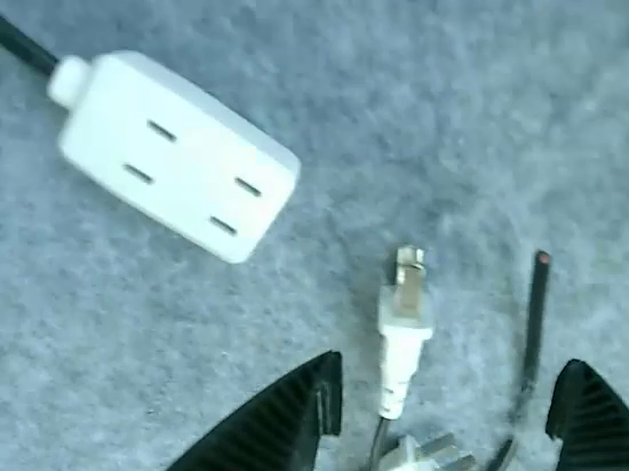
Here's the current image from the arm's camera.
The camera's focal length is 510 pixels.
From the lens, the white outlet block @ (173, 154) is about 12 cm away.
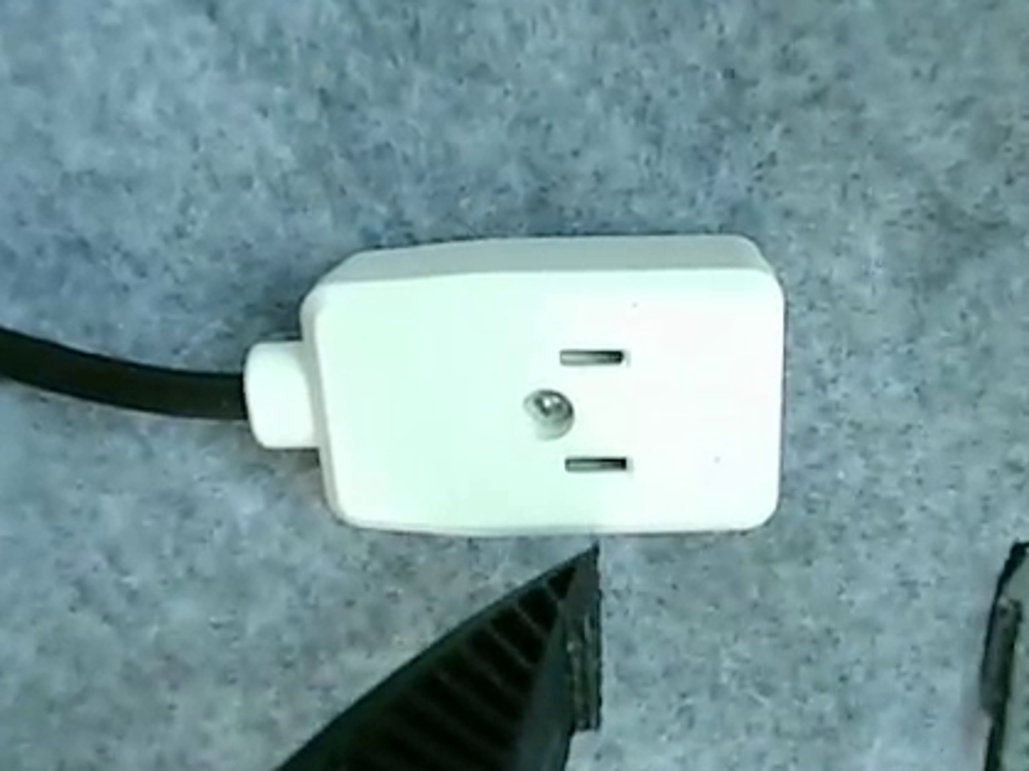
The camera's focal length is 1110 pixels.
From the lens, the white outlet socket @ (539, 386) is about 12 cm away.
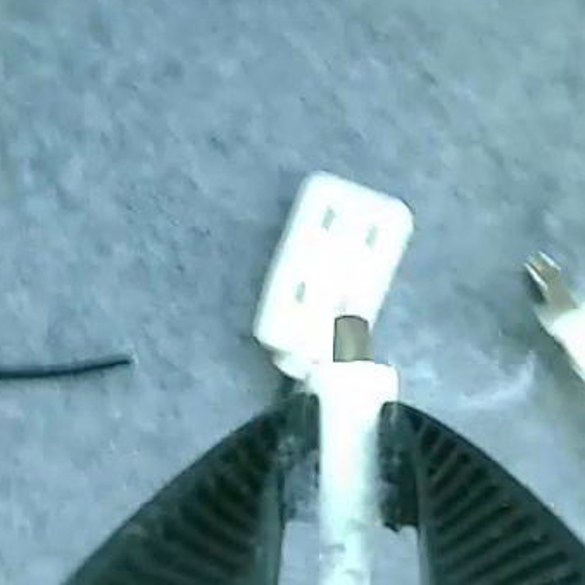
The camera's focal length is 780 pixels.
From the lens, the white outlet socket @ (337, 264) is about 21 cm away.
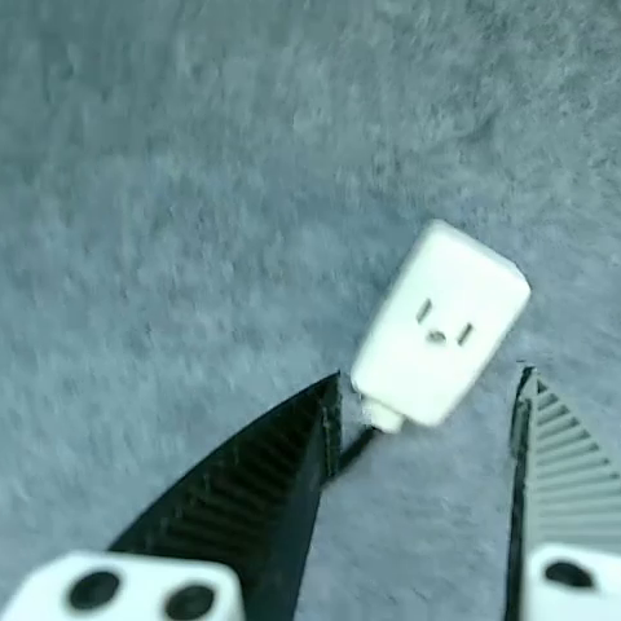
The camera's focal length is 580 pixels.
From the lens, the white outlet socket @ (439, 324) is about 15 cm away.
